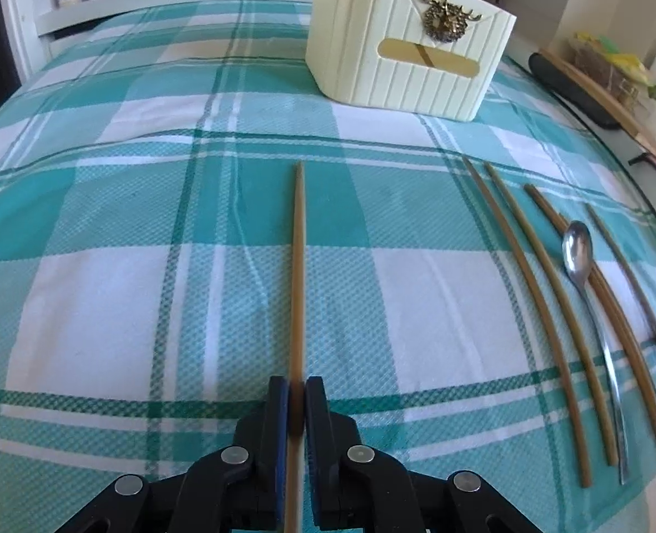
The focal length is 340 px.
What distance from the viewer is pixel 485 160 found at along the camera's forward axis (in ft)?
0.85

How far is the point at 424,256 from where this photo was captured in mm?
179

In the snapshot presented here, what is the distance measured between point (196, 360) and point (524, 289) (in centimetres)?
17.9

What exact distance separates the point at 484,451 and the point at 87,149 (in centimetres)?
29.5

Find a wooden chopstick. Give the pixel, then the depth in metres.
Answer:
[298,272], 0.157 metres

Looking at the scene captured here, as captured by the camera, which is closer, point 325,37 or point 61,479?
point 61,479

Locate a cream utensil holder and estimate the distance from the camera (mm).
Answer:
(406,60), 240 mm

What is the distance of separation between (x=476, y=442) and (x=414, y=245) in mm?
105

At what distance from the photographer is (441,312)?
0.526 ft

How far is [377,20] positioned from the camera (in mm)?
208

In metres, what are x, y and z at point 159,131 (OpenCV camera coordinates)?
(-0.116, -0.098, 0.209)

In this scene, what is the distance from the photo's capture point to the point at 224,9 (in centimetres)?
46.3

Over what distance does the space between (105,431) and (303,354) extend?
0.278 feet

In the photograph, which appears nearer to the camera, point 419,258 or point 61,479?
point 61,479

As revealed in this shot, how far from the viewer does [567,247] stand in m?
0.20

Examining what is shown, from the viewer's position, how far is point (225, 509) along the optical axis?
0.179 ft

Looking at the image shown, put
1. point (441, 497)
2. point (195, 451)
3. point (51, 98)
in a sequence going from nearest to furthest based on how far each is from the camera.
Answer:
point (441, 497), point (195, 451), point (51, 98)

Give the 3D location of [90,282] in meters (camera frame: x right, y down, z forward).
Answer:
(-0.111, 0.005, 0.133)

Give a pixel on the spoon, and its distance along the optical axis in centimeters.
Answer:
(579, 255), 19.4 centimeters

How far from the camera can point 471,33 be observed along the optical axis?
8.59 inches
